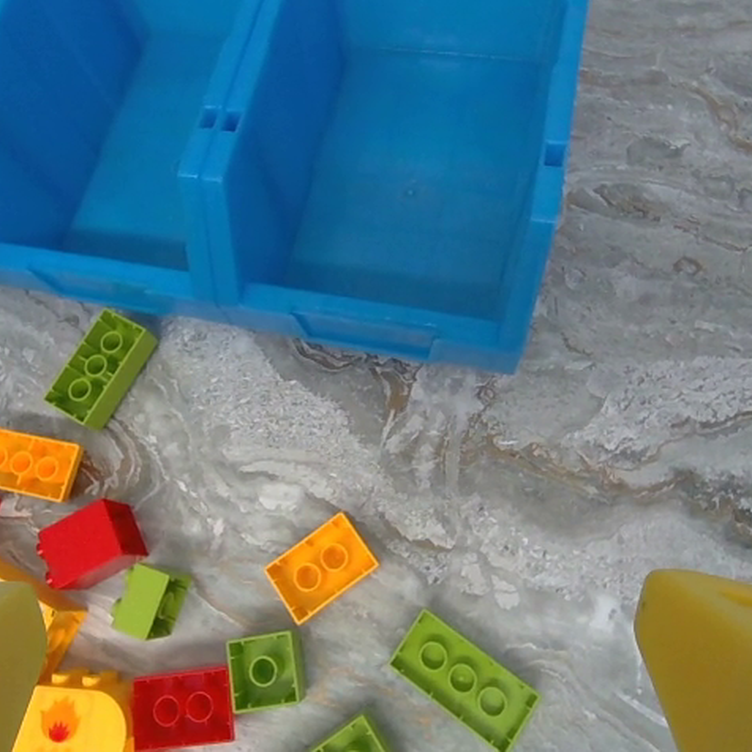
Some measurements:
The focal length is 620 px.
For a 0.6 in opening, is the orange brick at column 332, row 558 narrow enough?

No

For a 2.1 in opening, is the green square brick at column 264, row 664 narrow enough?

Yes

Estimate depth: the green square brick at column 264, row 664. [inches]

11 in

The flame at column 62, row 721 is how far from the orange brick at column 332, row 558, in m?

0.14 m

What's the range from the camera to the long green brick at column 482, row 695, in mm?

281 mm

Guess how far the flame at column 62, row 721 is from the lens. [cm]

28 cm

